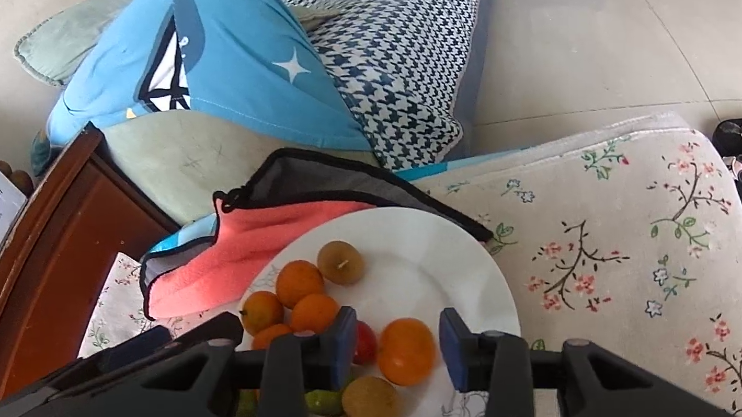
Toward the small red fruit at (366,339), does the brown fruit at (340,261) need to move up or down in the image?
down
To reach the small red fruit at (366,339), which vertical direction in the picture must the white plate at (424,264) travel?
down
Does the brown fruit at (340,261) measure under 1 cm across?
no
